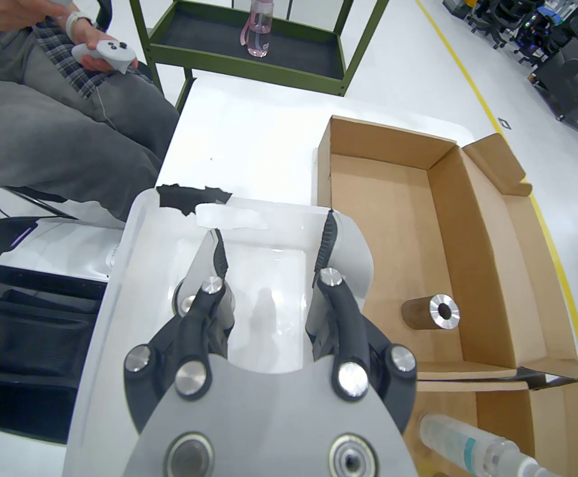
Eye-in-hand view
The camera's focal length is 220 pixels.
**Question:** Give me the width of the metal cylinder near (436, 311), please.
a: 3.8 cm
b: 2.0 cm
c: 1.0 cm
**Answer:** a

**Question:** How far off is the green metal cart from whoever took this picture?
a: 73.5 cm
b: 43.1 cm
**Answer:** a

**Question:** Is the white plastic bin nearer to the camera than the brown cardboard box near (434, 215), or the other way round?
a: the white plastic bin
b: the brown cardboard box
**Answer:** a

